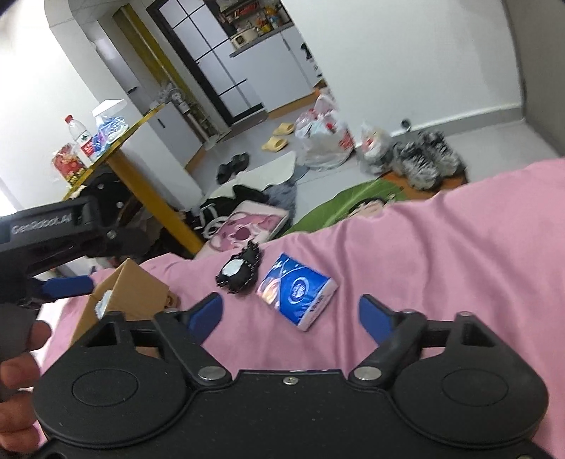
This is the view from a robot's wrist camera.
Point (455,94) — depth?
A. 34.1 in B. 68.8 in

A.

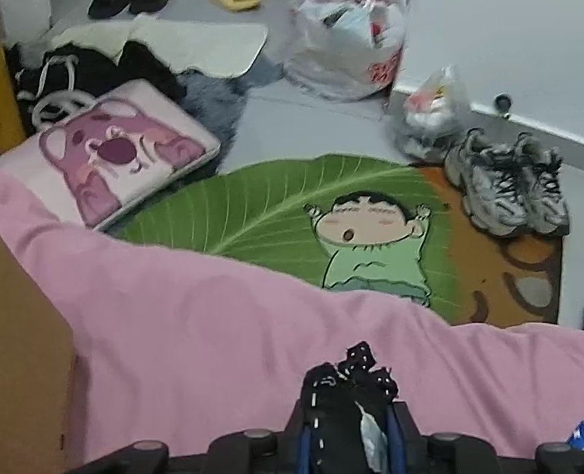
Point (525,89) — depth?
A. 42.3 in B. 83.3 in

A.

